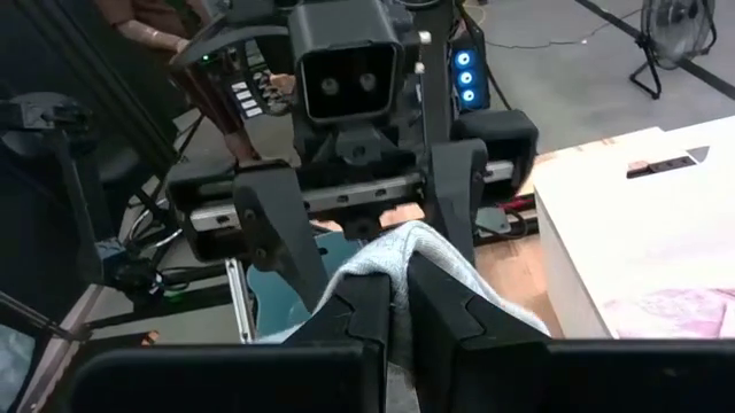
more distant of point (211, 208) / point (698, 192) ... point (698, 192)
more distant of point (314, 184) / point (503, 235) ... point (503, 235)
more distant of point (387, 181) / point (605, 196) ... point (605, 196)
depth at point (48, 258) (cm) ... 210.7
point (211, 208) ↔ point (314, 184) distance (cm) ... 5.0
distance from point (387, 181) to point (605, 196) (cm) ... 35.3
